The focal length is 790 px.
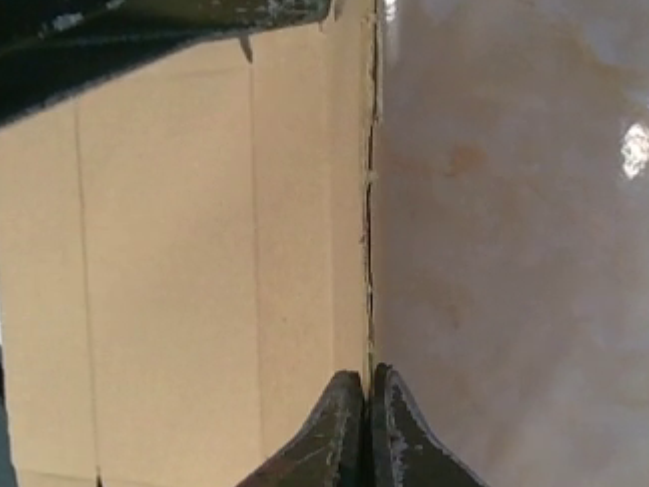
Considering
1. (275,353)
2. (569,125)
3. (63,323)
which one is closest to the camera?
(569,125)

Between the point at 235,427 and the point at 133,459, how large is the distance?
5.7 cm

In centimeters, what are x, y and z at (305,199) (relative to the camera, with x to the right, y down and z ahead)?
(-0.6, -1.6, 28.8)

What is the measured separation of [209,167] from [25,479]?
182 mm

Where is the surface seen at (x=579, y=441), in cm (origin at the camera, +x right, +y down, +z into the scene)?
(8.5, 6.6, 25.2)

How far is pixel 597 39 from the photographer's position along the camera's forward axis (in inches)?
9.53

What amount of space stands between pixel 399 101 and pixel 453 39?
1.10 inches

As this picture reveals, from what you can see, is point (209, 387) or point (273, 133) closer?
point (273, 133)

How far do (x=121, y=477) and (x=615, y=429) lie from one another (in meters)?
0.209

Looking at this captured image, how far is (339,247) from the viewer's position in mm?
283

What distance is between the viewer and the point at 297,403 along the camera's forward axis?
295mm

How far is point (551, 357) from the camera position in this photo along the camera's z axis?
255mm

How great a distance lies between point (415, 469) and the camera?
93 millimetres

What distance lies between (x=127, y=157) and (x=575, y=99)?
17.6 centimetres

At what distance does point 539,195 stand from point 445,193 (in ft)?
0.108

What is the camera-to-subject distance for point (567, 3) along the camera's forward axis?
0.246m

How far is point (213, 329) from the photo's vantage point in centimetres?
31.0

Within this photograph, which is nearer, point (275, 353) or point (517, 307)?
point (517, 307)

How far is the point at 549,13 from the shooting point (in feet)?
0.815

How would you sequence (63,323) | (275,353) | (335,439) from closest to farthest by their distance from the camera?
(335,439) < (275,353) < (63,323)

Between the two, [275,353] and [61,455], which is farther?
[61,455]

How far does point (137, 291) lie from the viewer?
327 millimetres

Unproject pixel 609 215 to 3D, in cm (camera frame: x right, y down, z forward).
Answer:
(9.1, -0.9, 24.3)
